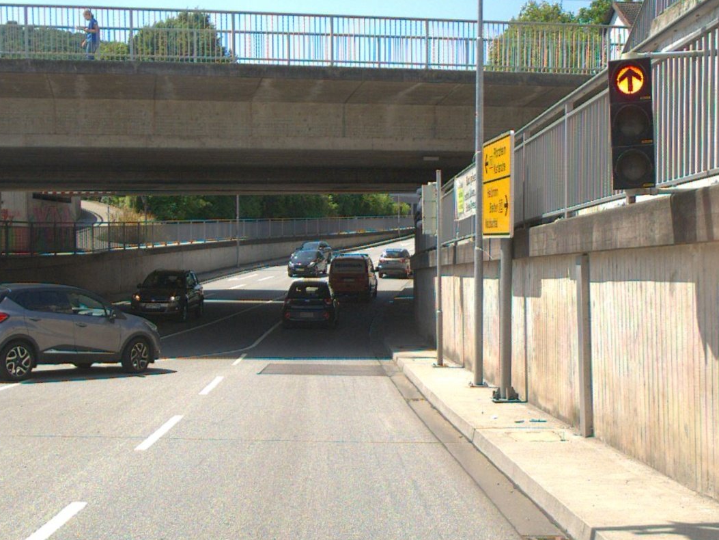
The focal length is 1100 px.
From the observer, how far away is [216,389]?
17.7 metres

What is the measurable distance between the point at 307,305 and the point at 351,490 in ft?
83.9

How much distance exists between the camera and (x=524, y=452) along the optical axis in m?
10.1

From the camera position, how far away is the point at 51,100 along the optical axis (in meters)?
28.1

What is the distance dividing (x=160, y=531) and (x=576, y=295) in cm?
594

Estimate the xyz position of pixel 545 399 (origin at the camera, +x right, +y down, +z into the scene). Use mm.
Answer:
(2304, 1527, 13686)

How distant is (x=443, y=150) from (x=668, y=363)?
21797mm

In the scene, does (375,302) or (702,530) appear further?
(375,302)

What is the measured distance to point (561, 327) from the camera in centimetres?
1270

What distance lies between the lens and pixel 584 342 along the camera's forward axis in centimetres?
1126

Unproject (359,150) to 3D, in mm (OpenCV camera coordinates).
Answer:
(-5, -3076, 29744)

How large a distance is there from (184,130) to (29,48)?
4684 millimetres

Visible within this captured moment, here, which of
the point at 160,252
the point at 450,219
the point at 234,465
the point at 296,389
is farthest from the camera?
the point at 160,252

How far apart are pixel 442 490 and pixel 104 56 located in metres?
19.2

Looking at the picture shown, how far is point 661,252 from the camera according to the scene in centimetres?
885

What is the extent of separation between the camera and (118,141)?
28.4 meters

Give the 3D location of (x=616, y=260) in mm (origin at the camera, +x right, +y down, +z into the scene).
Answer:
(2360, -85, 10159)

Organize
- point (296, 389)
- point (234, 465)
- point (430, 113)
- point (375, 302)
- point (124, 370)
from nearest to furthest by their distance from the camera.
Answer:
point (234, 465), point (296, 389), point (124, 370), point (430, 113), point (375, 302)

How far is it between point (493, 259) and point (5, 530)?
418 inches

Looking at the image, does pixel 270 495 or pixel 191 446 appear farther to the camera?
pixel 191 446

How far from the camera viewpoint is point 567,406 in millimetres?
12404

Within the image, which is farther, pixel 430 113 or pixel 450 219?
pixel 430 113

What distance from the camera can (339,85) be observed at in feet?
89.8
